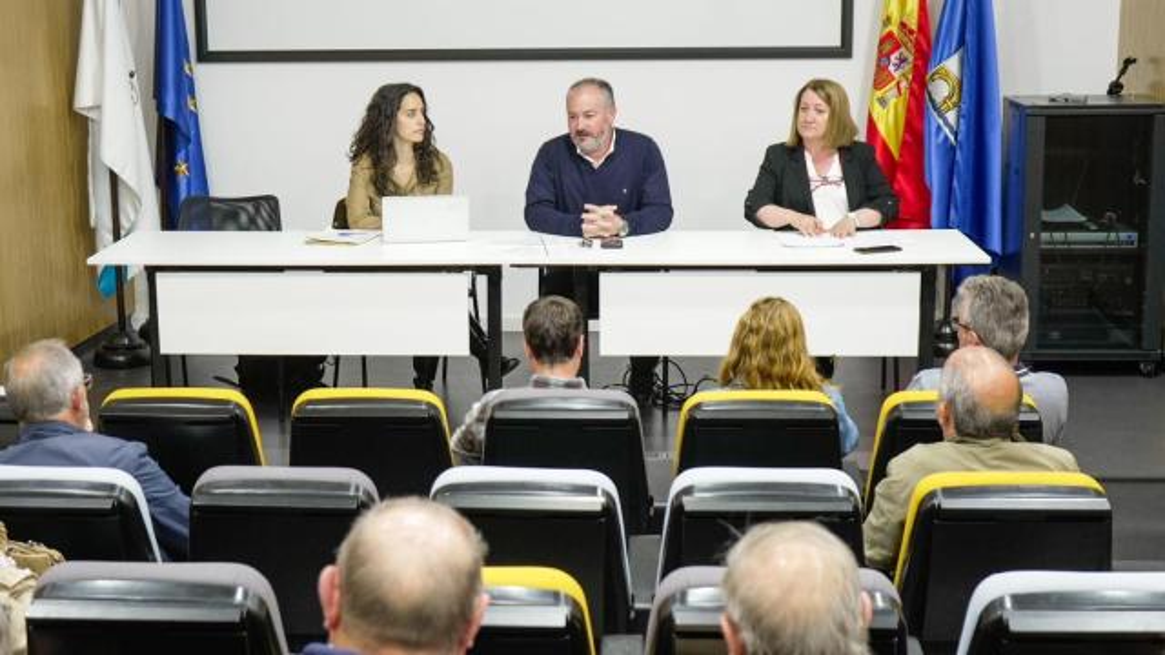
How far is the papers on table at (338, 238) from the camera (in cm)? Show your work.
Edge pixels: (306, 237), (379, 237)
Physical size across the view ~ 28.4 cm
Size in pixels = 379 - 306 = 73 px
Focal length ~ 1570 px
Distance = focal length * physical size / size in pixels = 1570 * 28.4 / 73 = 610.8 cm
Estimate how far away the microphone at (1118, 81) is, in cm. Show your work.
Edge pixels: (1130, 56), (1112, 96)
Physical size across the view ~ 20.5 cm
Size in pixels = sqrt((1130 - 1112)**2 + (96 - 56)**2) = 44 px
Distance = focal length * physical size / size in pixels = 1570 * 20.5 / 44 = 731.5 cm
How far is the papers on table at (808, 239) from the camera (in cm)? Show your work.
Edge pixels: (778, 239), (848, 239)
Physical size across the view ~ 26.7 cm
Size in pixels = 848 - 778 = 70 px
Distance = focal length * physical size / size in pixels = 1570 * 26.7 / 70 = 598.8 cm
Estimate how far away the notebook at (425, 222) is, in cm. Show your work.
Edge pixels: (381, 220), (469, 218)
Physical size across the view ~ 33.3 cm
Size in pixels = sqrt((469 - 381)**2 + (220 - 218)**2) = 88 px
Distance = focal length * physical size / size in pixels = 1570 * 33.3 / 88 = 594.1 cm
